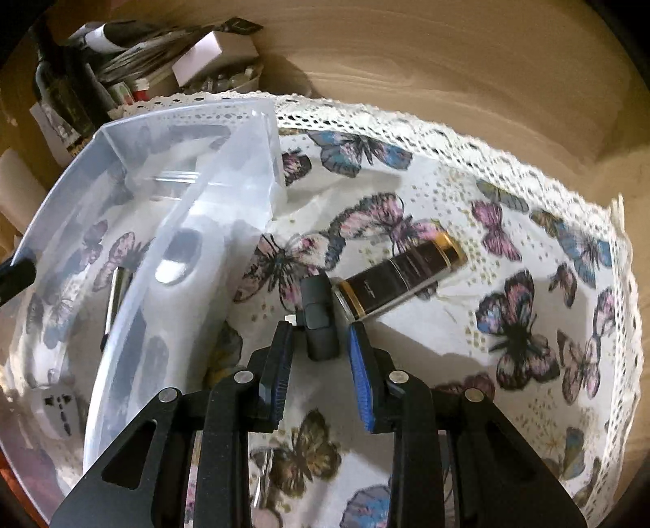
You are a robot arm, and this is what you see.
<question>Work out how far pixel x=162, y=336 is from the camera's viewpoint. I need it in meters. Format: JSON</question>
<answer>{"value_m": 0.100}</answer>
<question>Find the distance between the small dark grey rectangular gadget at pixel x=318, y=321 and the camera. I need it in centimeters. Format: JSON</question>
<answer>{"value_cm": 11.9}</answer>
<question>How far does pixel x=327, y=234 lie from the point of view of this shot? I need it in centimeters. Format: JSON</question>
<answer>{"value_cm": 15.1}</answer>
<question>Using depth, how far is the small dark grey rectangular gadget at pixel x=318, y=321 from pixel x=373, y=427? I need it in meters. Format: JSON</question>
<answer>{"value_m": 0.063}</answer>
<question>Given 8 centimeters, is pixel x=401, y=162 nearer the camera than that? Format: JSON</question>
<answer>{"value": false}</answer>
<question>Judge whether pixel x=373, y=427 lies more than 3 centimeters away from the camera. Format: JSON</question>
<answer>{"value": true}</answer>
